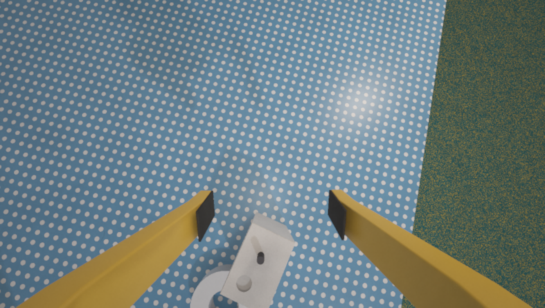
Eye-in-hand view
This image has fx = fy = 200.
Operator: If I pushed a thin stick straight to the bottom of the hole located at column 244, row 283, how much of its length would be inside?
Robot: 0.3 cm
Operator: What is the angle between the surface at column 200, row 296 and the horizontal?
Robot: 0°
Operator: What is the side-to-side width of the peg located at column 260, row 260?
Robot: 0.6 cm
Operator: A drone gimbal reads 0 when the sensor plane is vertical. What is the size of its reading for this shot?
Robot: 80°
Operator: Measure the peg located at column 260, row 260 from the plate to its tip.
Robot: 1.2 cm
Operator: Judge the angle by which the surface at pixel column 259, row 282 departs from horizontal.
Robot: 0°
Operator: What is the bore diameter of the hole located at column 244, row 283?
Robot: 1.3 cm
